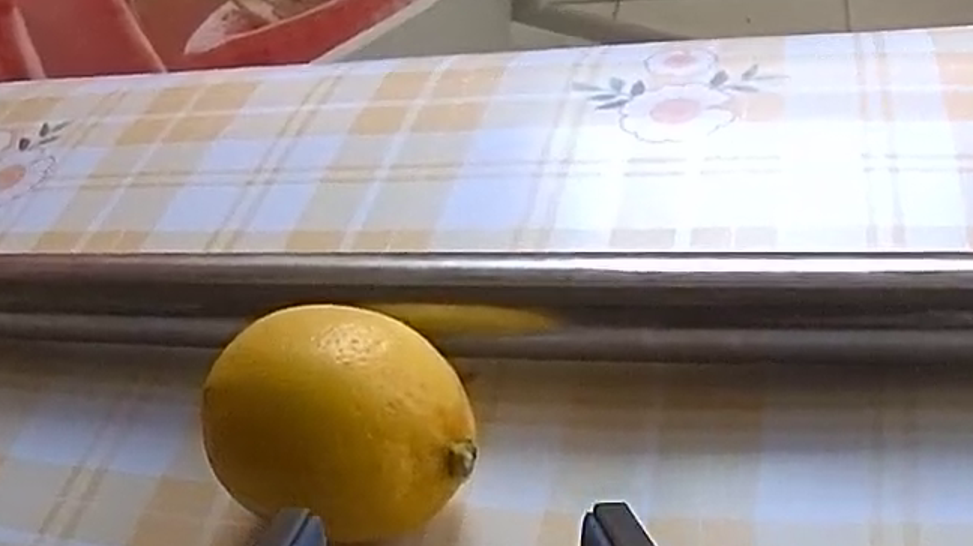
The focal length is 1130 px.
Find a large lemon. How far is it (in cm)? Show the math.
Position in the image: (332, 408)
Edges: (207, 376), (471, 465)
Span in the image = sqrt((471 - 207)^2 + (465 - 376)^2) = 279 px
Physical span: about 6.3 cm
Depth = focal length * physical span / span in the image = 1130 * 6.3 / 279 = 25.5 cm
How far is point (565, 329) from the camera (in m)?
0.278
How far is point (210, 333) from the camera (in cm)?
31.4
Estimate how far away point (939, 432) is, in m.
0.245
